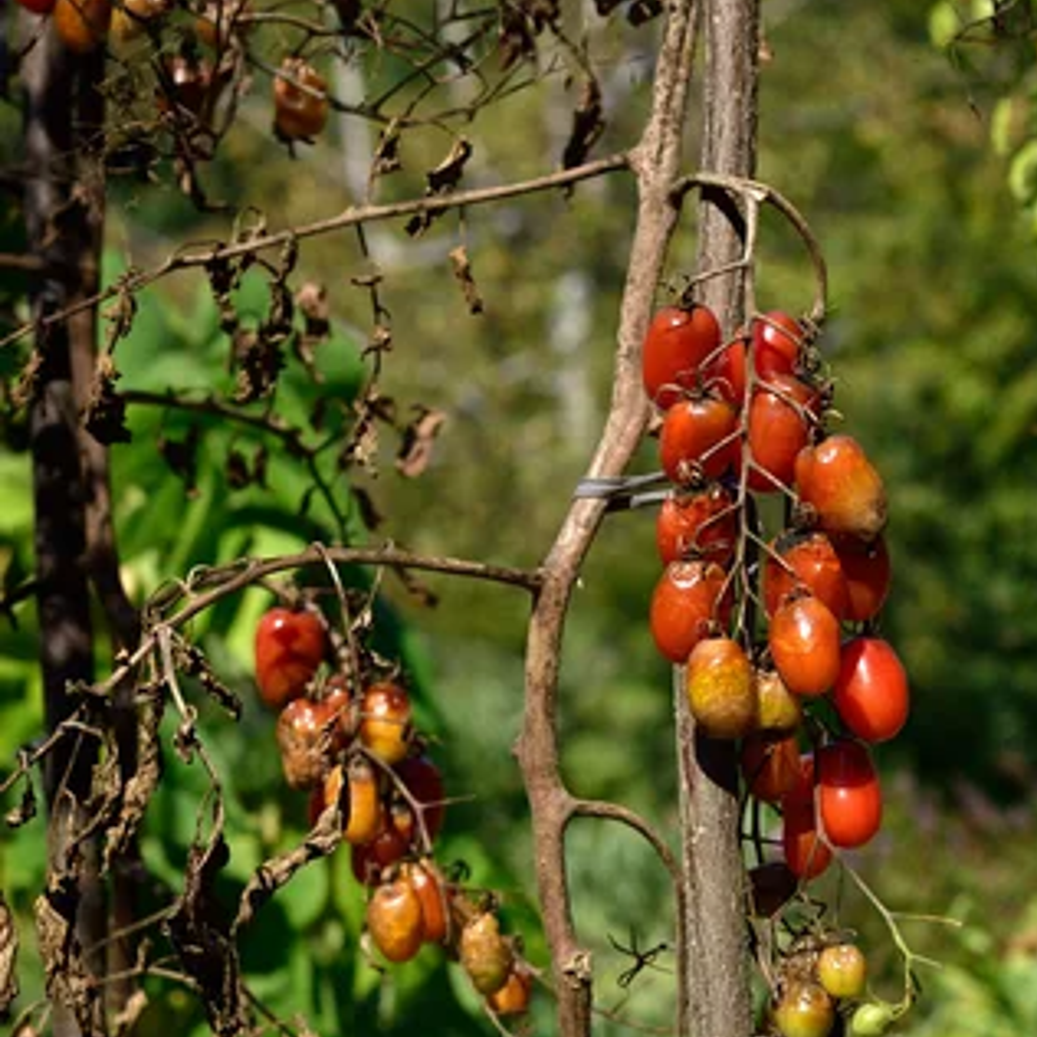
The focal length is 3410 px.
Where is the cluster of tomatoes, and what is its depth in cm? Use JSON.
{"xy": [782, 582], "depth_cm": 111.3}
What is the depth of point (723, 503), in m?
1.118
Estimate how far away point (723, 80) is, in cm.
117.1
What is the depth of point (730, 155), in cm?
116.7
